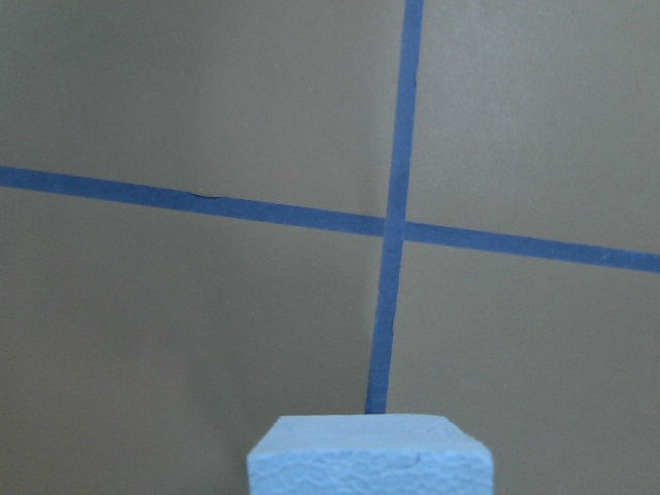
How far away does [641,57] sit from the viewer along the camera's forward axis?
271 mm

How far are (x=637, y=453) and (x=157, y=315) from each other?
0.782 ft

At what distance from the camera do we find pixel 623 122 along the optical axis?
10.44 inches

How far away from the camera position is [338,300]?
24.3cm

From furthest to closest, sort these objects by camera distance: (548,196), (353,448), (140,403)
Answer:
(548,196) > (140,403) > (353,448)

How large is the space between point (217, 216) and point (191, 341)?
0.061 m

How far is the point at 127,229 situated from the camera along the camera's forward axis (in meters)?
0.242

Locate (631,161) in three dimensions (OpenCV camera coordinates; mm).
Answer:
(134, -45, 262)

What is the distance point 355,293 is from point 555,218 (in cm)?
10.8

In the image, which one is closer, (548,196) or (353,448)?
(353,448)

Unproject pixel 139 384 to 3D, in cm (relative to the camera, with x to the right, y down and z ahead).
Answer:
(-10.9, 6.3, 23.2)

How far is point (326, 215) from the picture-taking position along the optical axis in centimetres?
24.8

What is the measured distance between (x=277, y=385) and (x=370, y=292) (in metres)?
0.061

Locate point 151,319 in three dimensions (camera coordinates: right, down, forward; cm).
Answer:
(-10.5, 3.4, 23.7)

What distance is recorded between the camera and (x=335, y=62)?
26.1cm

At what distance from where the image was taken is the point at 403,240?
24.9 cm

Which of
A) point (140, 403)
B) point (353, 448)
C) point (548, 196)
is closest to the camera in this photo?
point (353, 448)

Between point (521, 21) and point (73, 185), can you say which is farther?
point (521, 21)

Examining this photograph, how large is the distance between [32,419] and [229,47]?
0.201 meters

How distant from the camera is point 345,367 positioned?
0.238m

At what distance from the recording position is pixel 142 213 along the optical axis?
0.800 ft

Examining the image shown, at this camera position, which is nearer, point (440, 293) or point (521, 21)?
point (440, 293)

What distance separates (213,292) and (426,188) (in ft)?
0.378
